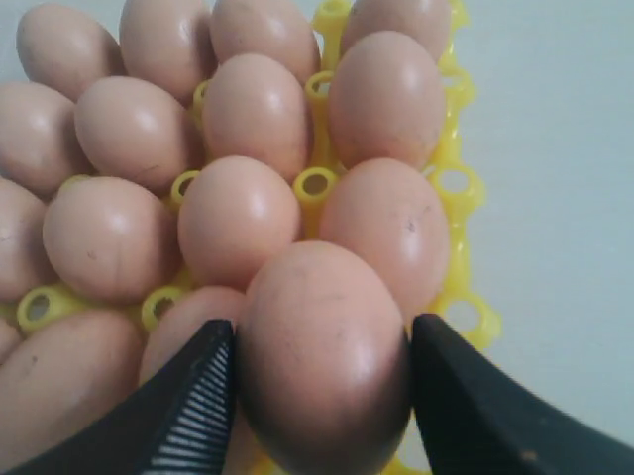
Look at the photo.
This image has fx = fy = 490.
What distance separates the surface at (546, 188) from the camera?
(1) 43.6 centimetres
(2) 180.1 centimetres
(3) 88.6 centimetres
(4) 21.4 centimetres
Answer: 4
What's the range from the camera to the surface at (385, 252)?
(1) 14.0 centimetres
(2) 22.7 centimetres
Answer: 1
What's the depth of the surface at (551, 25) in this frame?
(1) 6.5 centimetres
(2) 50.1 centimetres
(3) 12.9 centimetres
(4) 25.4 centimetres
Answer: 4
How far from the camera would you say the surface at (245, 49) is?
(1) 35.6 centimetres
(2) 19.5 centimetres
Answer: 2
